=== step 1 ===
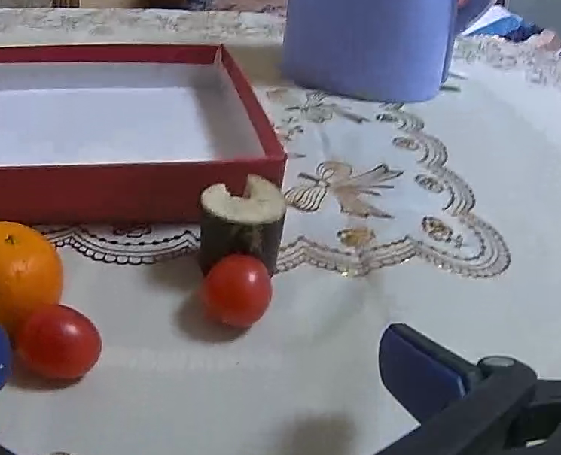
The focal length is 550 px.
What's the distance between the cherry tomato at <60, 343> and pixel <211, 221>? 0.078 metres
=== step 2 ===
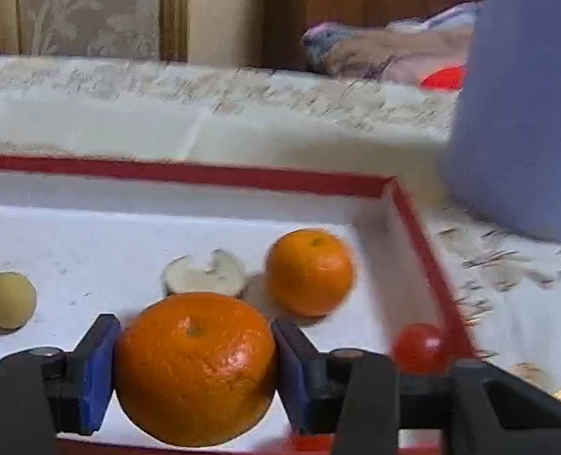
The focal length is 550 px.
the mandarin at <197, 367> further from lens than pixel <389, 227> no
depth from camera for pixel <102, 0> 0.937 metres
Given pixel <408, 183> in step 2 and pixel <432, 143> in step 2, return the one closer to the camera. pixel <408, 183> in step 2
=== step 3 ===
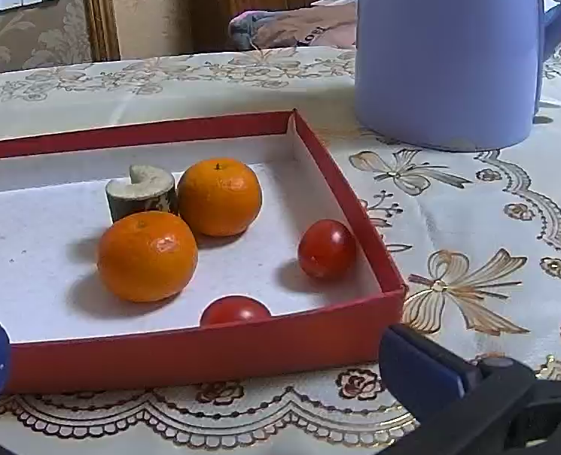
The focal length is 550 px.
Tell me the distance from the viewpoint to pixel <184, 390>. 0.202 metres
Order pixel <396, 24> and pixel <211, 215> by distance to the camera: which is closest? pixel <211, 215>
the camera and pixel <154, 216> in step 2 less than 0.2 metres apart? no
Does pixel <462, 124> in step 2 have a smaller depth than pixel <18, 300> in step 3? no
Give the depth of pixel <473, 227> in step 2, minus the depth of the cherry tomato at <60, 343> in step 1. 0.197 metres
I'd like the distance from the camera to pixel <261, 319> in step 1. 0.213 metres
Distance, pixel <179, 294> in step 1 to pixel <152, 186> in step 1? 0.053 metres
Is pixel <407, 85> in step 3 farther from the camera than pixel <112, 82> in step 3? no
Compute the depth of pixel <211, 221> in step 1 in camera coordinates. 0.215 metres
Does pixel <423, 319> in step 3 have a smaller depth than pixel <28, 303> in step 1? no
